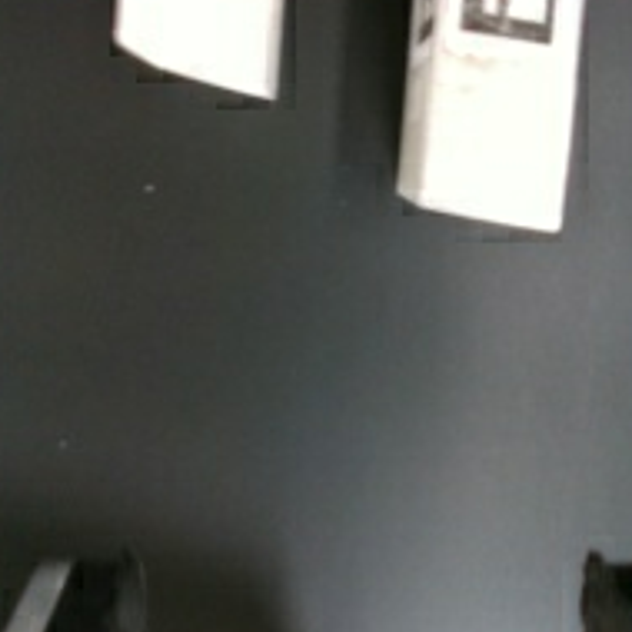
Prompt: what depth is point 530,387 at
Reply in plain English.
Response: About 0.145 m from the camera.

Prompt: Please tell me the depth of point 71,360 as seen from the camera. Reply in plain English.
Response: It's roughly 0.143 m from the lens.

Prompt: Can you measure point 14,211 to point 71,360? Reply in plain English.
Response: Estimated: 0.026 m.

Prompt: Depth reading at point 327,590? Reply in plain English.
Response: Maybe 0.150 m.

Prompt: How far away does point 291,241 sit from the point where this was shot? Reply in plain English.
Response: Point 291,241 sits about 0.141 m away.

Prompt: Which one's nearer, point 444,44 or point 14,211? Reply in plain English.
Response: That would be point 444,44.

